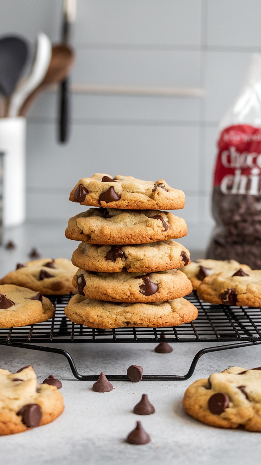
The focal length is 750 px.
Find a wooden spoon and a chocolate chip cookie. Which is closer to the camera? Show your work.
Wooden spoon: pixel (52, 73), depth ~ 91.2 cm
Chocolate chip cookie: pixel (129, 313), depth ~ 52.0 cm
Depths: 52.0 < 91.2
Answer: chocolate chip cookie
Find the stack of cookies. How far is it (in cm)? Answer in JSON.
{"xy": [129, 255], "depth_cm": 52.4}
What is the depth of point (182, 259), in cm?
54.1
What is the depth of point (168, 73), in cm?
97.3
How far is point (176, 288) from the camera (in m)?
0.53
